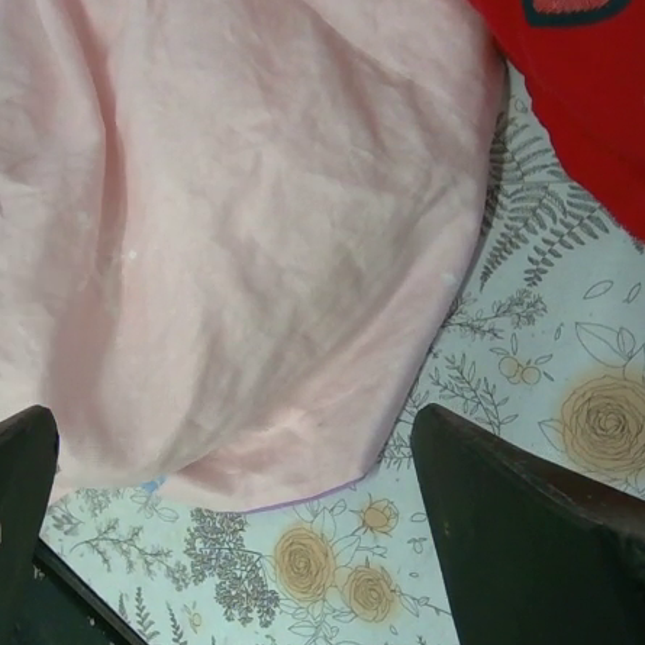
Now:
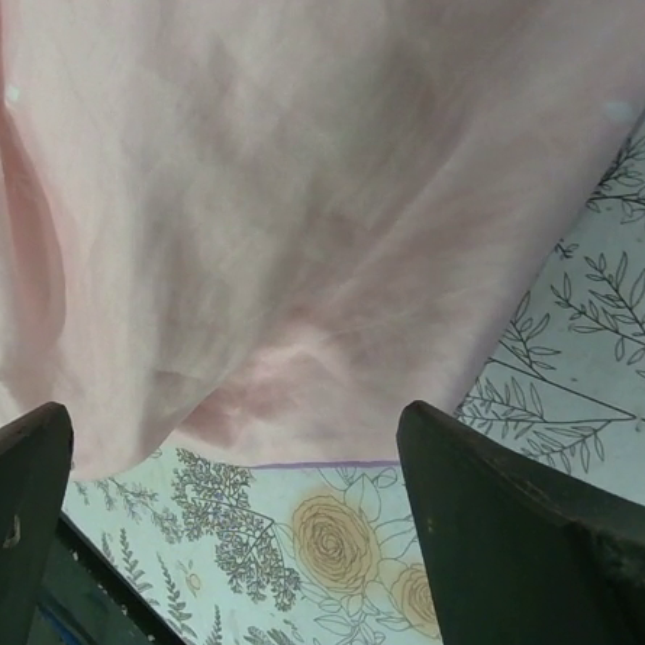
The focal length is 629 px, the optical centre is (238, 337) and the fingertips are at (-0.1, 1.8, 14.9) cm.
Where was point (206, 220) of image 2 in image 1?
[233, 324]
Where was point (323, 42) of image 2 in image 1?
[301, 238]
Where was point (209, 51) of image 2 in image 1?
[246, 237]
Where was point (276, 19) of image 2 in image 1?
[279, 226]
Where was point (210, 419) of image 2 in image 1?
[217, 477]
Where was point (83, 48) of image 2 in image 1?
[179, 231]
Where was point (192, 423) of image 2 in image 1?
[203, 480]
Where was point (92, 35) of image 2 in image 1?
[185, 225]
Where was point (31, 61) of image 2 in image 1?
[147, 238]
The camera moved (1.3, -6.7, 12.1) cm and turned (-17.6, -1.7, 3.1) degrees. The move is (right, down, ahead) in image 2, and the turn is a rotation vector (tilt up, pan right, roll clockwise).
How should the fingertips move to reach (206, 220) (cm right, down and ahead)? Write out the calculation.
Match in image 1: (233, 324)
Lens distortion: small
Without the rotation = (233, 324) rotated by (17.6, 1.7, -3.1) degrees = (246, 123)
Disparity in y = 123 − 220 = -97 px
Pixels from centre = 123 − 337 = -214 px
Depth = (focal length × move down − pixels from centre × move ahead) ÷ disparity = (629 × (-6.7) − (-214) × 12.1) ÷ (-97) = (-4214.3 − (-2589.4)) ÷ (-97) = -1624.9 ÷ (-97) = 16.8 cm
Right of the camera = (x − centre x) × depth ÷ focal length = (206 − 238) × 16.8 ÷ 629 = -0.9 cm
Down from the camera = (y − centre y) × depth ÷ focal length = (220 − 337) × 16.8 ÷ 629 = -3.1 cm
From the fingertips = (right, down, depth) − fingertips = (-0.9, -3.1, 16.8) − (-0.1, 1.8, 14.9) = (-0.8, -4.9, 1.9) cm
Is that point where the fingertips would close? no
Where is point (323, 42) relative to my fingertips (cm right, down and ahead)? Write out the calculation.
Match in image 1: (301, 238)
Lens distortion: small
Without the rotation = (301, 238) rotated by (17.6, 1.7, -3.1) degrees = (316, 18)
Disparity in y = 18 − 42 = -24 px
Pixels from centre = 18 − 337 = -319 px
Depth = (focal length × move down − pixels from centre × move ahead) ÷ disparity = (629 × (-6.7) − (-319) × 12.1) ÷ (-24) = (-4214.3 − (-3859.9)) ÷ (-24) = -354.4 ÷ (-24) = 14.8 cm
Right of the camera = (x − centre x) × depth ÷ focal length = (323 − 238) × 14.8 ÷ 629 = 2.0 cm
Down from the camera = (y − centre y) × depth ÷ focal length = (42 − 337) × 14.8 ÷ 629 = -6.9 cm
From the fingertips = (right, down, depth) − fingertips = (2.0, -6.9, 14.8) − (-0.1, 1.8, 14.9) = (2.1, -8.7, -0.1) cm
Is that point where the fingertips would close? no
